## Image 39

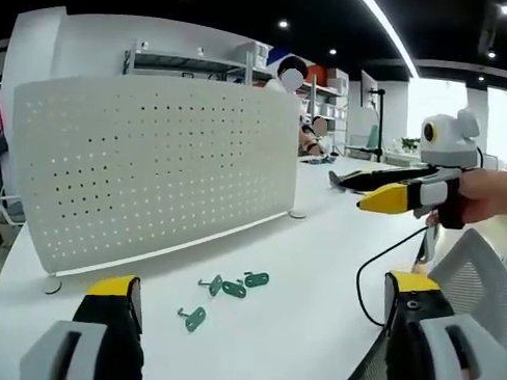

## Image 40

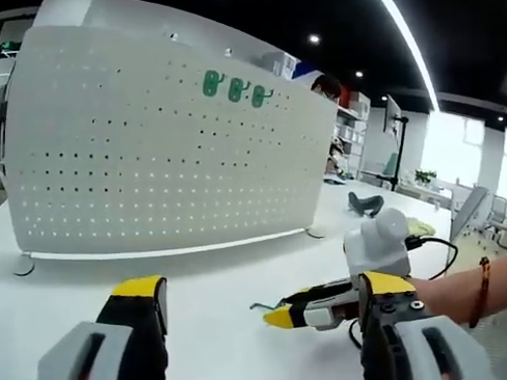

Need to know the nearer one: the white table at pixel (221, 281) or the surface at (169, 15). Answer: The white table at pixel (221, 281)
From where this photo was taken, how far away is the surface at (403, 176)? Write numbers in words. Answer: Three hundred three centimetres
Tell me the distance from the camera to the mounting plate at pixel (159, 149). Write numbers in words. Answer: Thirty-two centimetres
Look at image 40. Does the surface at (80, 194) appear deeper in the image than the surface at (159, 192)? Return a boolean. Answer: False
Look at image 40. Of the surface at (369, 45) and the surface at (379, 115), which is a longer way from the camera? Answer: The surface at (379, 115)
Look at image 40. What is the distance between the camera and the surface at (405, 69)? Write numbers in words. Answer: Two hundred ninety-five centimetres
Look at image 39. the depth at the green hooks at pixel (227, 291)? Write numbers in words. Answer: Thirty-five centimetres
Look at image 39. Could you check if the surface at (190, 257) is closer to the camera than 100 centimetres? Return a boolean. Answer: True
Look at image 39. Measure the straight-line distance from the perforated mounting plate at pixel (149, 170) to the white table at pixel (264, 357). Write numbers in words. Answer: Thirty-seven centimetres
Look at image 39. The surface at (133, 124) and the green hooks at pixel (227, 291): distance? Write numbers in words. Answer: Thirty-four centimetres
